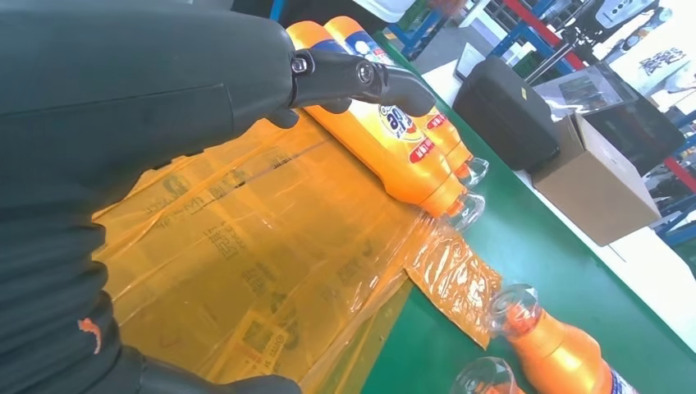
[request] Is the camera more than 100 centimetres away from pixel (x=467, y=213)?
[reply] no
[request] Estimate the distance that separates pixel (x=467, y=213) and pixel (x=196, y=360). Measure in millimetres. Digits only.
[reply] 312
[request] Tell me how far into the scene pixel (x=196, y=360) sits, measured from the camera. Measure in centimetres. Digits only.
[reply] 21.9
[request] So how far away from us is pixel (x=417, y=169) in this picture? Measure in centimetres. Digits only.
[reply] 39.1
